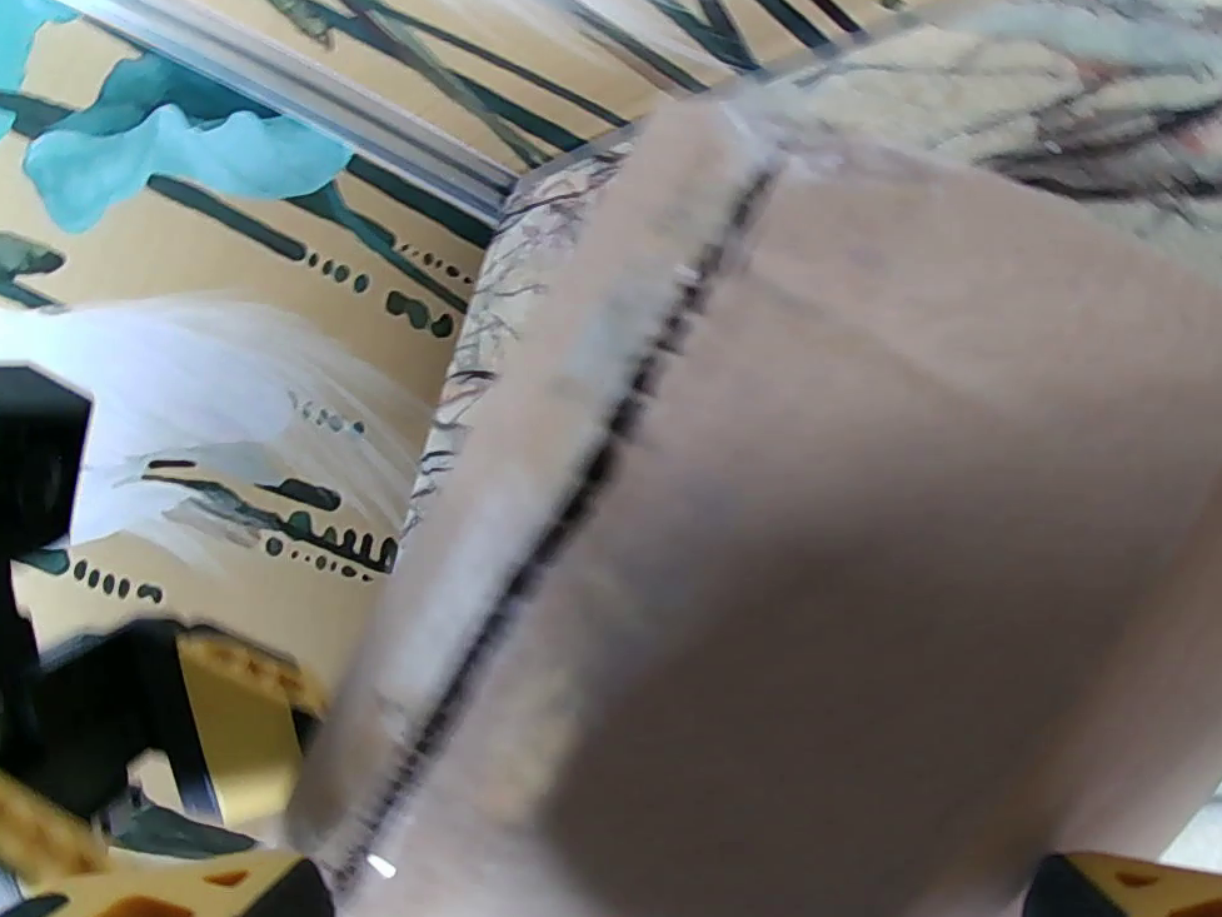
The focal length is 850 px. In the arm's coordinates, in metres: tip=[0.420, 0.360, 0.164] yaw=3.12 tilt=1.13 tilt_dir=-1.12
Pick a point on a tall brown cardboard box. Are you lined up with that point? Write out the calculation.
Tall brown cardboard box: pixel (872, 546)
Going straight down, the gripper lands at: (1105, 791)
Gap right in the picture ≈ 0.028 m, ignoring height (the point only appears left of the landing spot because of the viewpoint)
Gap up in the picture ≈ 0.031 m
Picture right, in the arm's axes = (cos(yaw), sin(yaw)) = (cos(3.12), sin(3.12)) = (-1.000, 0.022)
Picture up, in the arm's axes = (-sin(yaw), cos(yaw)) = (-0.022, -1.000)
Move = gap right * picture right + gap up * picture up = 0.028 * (-1.000, 0.022) + 0.031 * (-0.022, -1.000) = (-0.029, -0.030) m
Target = tip + move = (0.420, 0.360) + (-0.029, -0.030) = (0.391, 0.330) m
Length of the move = sqrt((-0.029)^2 + (-0.030)^2) = 0.042 m
Lined up (within 0.02 m)? 0.042 >= 0.02, so no
